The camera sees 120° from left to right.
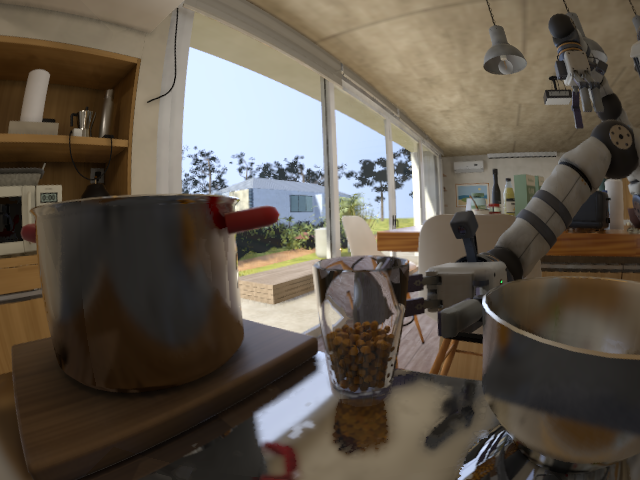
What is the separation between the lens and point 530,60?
7.042 ft

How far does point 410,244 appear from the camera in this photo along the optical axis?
138.2 cm

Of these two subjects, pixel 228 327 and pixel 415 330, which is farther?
pixel 415 330

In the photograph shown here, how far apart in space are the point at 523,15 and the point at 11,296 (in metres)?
3.43

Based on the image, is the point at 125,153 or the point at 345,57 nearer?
the point at 125,153

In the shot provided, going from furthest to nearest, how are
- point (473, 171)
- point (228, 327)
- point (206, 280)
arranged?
point (473, 171) → point (228, 327) → point (206, 280)

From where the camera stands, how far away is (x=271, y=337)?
0.918 ft

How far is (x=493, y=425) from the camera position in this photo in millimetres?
147

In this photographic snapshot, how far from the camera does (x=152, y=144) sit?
128.9 cm

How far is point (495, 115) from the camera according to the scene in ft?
12.91

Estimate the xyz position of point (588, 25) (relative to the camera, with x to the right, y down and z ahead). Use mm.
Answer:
(2142, -1711, 1313)

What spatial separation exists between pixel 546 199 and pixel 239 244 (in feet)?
27.14

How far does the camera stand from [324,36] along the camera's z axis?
216.5cm

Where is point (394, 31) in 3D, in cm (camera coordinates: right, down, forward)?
(61.2, -171.3, 205.6)

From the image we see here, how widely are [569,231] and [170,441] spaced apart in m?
1.52

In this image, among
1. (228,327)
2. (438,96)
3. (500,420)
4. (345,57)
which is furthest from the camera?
(438,96)

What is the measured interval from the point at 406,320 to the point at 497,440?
9.472 feet

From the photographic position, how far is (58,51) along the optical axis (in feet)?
2.67

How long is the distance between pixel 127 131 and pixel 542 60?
136.68 inches

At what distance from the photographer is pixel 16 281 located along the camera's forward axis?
0.76 metres

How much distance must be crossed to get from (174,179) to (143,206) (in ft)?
4.80

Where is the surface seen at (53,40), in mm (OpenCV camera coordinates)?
(-1166, -873, 762)

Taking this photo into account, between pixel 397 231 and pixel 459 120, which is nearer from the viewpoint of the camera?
pixel 397 231
